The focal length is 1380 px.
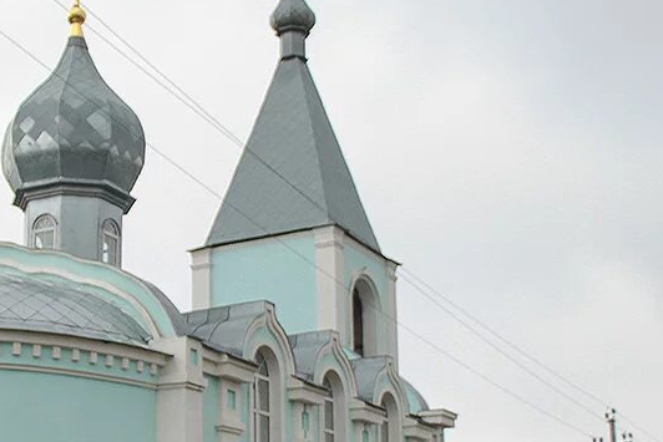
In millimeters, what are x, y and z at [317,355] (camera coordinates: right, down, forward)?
(-285, 2635, 27089)

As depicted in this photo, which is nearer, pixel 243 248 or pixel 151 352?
pixel 151 352

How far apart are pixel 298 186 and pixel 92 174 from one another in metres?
5.66

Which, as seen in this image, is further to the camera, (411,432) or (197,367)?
(411,432)

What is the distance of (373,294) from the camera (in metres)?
31.8

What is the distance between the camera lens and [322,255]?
30.0 m

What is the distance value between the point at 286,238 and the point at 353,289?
197 centimetres

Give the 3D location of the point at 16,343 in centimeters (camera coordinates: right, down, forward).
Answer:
(-459, 177, 1984)

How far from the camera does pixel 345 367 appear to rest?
91.4 feet

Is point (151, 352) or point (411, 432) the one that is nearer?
point (151, 352)

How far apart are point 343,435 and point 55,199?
7438 millimetres

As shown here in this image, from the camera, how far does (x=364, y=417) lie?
2817 centimetres

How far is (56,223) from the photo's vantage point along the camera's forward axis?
26.9 metres

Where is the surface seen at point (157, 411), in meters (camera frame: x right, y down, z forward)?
(-2.75, 3.02, 21.69)

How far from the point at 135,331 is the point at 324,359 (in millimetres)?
5924

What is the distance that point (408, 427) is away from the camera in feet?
100

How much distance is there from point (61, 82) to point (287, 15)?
8.15 metres

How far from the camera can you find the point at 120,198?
90.2 feet

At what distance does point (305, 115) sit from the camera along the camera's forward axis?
3218 centimetres

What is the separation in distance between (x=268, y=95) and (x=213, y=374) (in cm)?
1209

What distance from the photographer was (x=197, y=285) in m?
31.4
